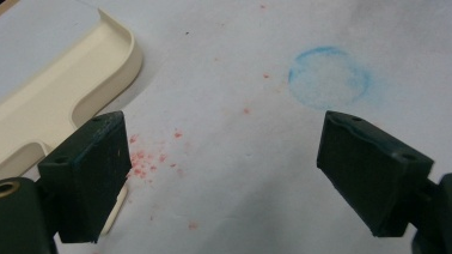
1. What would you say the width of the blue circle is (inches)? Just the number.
1.7
